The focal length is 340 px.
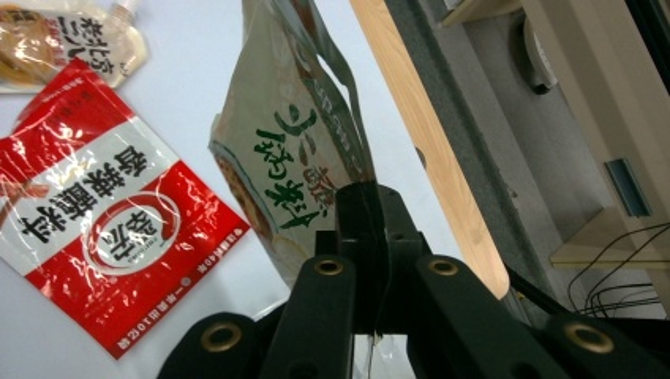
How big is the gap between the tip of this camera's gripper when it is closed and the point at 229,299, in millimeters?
274

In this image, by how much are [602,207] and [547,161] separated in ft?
1.437

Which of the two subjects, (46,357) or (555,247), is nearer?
(46,357)

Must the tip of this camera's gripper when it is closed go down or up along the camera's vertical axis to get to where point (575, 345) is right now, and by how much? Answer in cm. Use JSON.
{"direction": "down", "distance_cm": 1.7}

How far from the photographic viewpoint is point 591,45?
1.117 meters

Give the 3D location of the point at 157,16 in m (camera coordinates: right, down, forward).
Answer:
(-0.192, -0.187, 0.369)

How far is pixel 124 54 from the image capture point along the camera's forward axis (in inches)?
13.35

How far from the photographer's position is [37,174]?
0.281m

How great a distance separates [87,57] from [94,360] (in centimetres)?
27.4

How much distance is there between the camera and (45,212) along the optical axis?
285 mm

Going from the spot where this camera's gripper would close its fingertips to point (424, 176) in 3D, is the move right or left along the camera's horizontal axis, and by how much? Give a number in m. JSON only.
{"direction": "right", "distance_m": 0.117}

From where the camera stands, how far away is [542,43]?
1.228 metres

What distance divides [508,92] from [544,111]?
25.4cm

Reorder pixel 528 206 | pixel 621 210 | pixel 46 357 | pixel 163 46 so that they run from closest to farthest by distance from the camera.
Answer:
pixel 46 357
pixel 163 46
pixel 621 210
pixel 528 206

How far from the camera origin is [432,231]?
46.8 centimetres

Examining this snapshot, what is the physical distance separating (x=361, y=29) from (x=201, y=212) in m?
0.339

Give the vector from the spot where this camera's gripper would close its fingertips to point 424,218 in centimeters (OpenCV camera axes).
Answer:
(11.3, 3.4, 35.4)

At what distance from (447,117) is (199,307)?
129.1cm

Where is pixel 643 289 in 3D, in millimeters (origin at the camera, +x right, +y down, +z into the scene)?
(1190, 388, 1310)

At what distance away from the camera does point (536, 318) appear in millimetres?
1357

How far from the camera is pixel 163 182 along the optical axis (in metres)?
0.335

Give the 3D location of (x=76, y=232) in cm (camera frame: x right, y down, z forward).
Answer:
(-22.3, 3.8, 29.4)

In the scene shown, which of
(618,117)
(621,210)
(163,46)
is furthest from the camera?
(621,210)

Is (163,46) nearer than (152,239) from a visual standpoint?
No

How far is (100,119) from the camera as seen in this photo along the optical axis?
12.19 inches

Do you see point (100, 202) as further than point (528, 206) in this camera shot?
No

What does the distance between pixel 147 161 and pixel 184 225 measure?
71 mm
